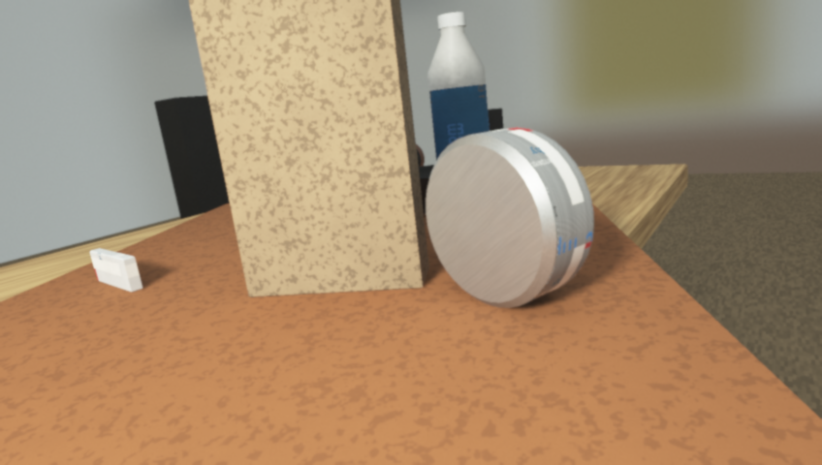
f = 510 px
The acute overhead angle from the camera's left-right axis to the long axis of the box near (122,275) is 39°.
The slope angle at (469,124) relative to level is 90°.
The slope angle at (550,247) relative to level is 85°.
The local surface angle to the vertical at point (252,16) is 0°.
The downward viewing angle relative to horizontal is 14°.
